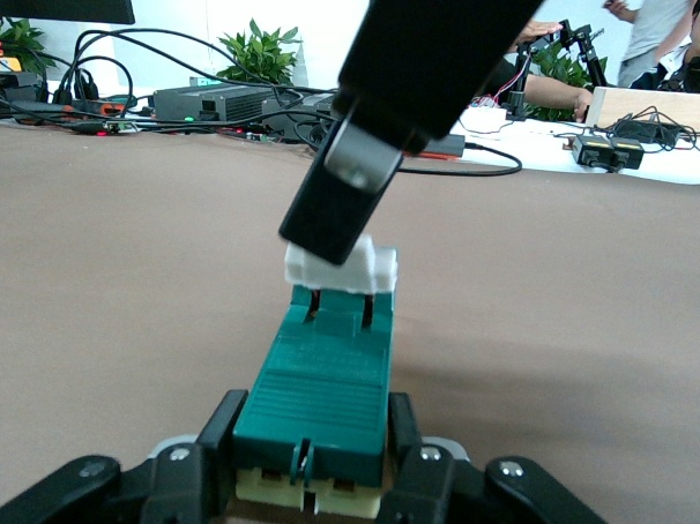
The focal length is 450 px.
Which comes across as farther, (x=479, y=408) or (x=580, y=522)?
(x=479, y=408)

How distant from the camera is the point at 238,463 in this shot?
128mm

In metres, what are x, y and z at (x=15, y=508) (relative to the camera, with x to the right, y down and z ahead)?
(-0.070, 0.052, 0.093)

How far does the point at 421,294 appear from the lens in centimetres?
26.5

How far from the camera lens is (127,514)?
0.104 meters

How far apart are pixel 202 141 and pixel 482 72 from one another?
573 millimetres

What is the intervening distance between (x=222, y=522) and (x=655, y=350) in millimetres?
218

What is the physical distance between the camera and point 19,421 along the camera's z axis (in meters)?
0.162

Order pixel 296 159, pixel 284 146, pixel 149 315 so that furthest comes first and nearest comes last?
pixel 284 146 > pixel 296 159 > pixel 149 315

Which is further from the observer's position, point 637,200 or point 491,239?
point 637,200

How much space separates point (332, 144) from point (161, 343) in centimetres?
13.4

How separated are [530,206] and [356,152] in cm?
35.4

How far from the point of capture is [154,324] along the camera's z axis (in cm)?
22.2

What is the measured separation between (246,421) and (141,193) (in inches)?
13.25

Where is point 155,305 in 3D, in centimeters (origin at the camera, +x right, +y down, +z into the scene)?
(-10.4, 2.3, 23.8)

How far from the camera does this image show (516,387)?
19.4 cm

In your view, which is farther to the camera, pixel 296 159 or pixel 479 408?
pixel 296 159

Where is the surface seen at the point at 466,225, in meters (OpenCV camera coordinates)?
(0.097, -0.030, 0.375)

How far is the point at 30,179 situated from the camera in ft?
1.386

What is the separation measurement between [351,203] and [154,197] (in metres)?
0.314

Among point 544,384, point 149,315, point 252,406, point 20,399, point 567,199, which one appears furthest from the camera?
point 567,199

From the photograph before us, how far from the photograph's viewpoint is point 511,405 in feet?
0.601

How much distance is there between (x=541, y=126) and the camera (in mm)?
1052
